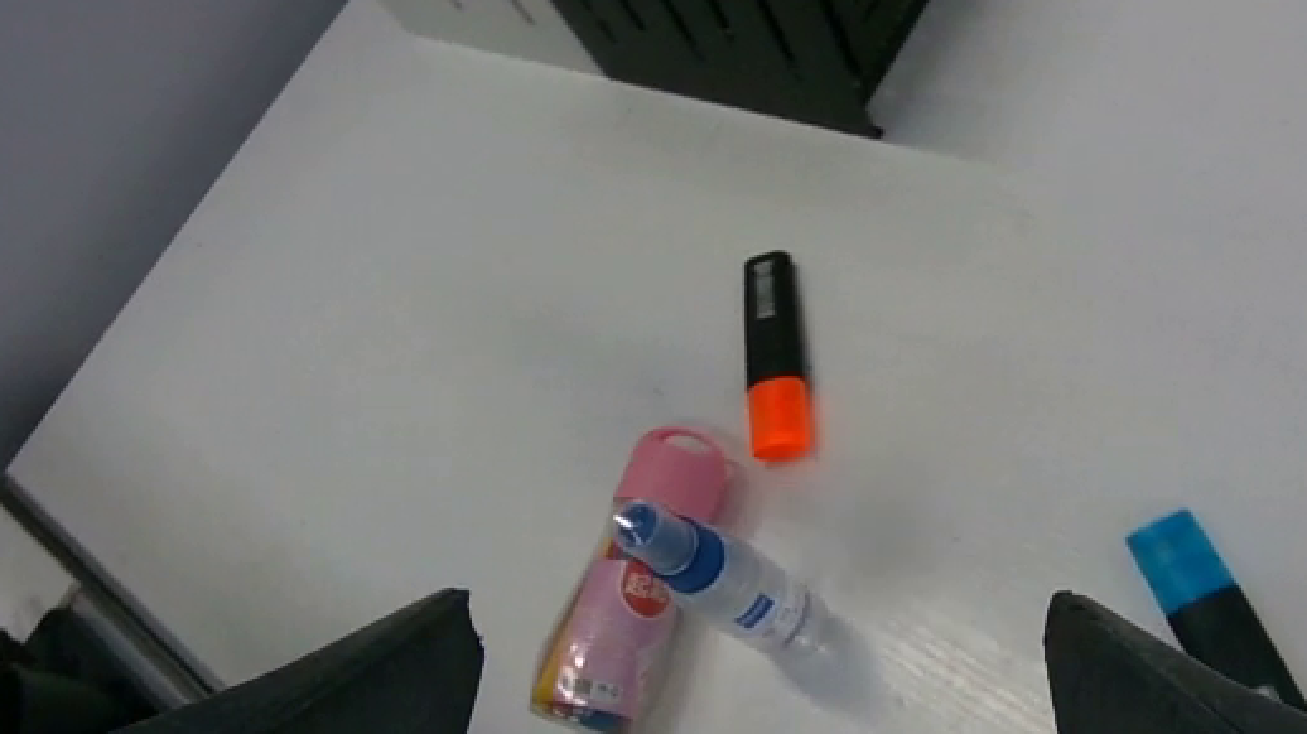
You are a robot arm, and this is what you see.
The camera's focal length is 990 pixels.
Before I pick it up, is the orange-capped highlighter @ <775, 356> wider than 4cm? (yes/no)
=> No.
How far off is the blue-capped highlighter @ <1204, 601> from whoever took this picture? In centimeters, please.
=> ~33.8cm.
